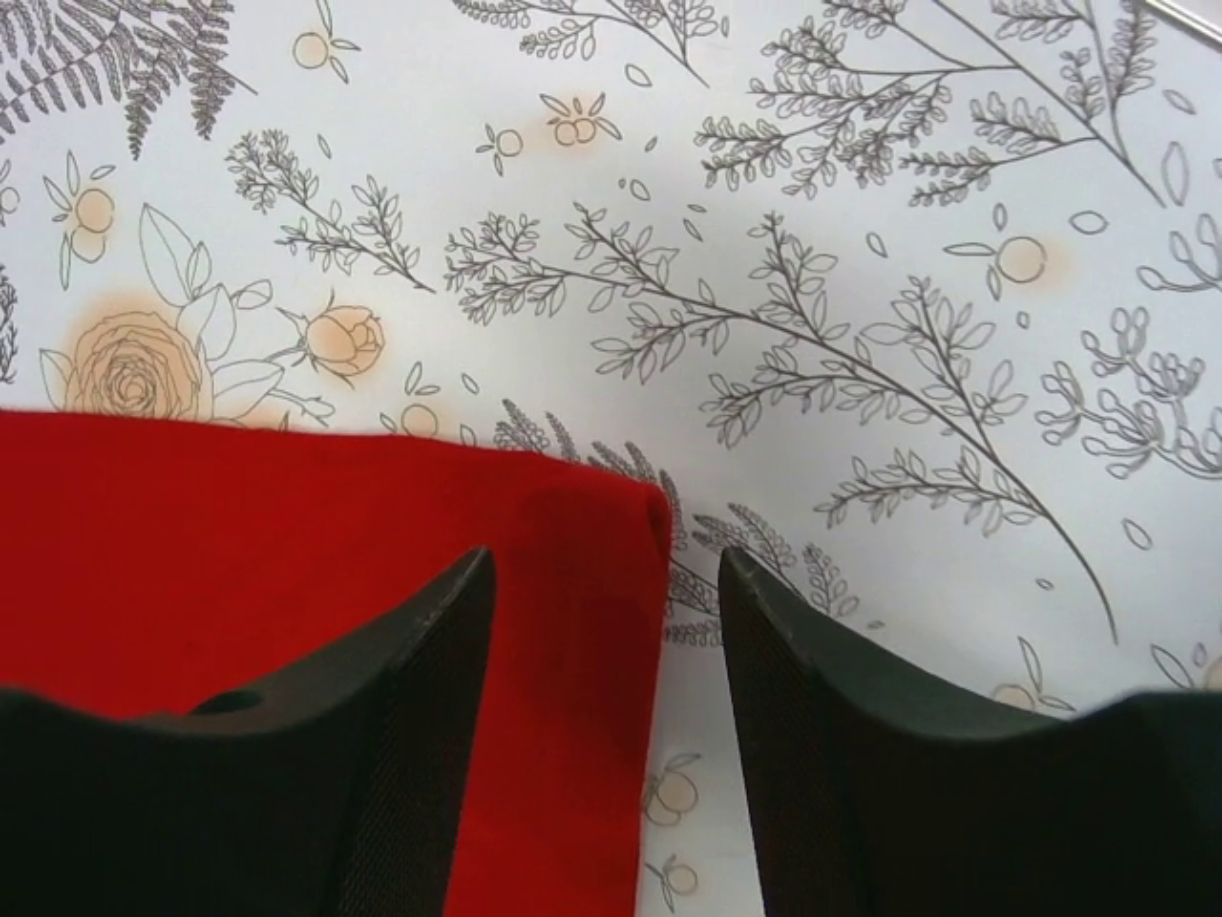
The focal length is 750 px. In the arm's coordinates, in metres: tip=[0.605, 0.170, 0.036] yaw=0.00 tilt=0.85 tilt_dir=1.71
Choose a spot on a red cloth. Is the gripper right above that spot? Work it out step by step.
Red cloth: at (180, 558)
Going straight down, the gripper lands at: (616, 553)
Error right in the picture ~ -0.108 m
Error up in the picture ~ -0.004 m
Picture right, in the arm's axes = (cos(yaw), sin(yaw)) = (cos(0.00), sin(0.00)) = (1.000, 0.000)
Picture up, in the arm's axes = (-sin(yaw), cos(yaw)) = (0.000, 1.000)
Move = error right * picture right + error up * picture up = -0.108 * (1.000, 0.000) + (-0.004) * (0.000, 1.000) = (-0.108, -0.004) m
Goal = tip + move = (0.605, 0.170) + (-0.108, -0.004) = (0.497, 0.166) m
Length of the move = sqrt((-0.108)**2 + (-0.004)**2) = 0.108 m
Lined up (within 0.02 m)? 0.108 >= 0.02, so no
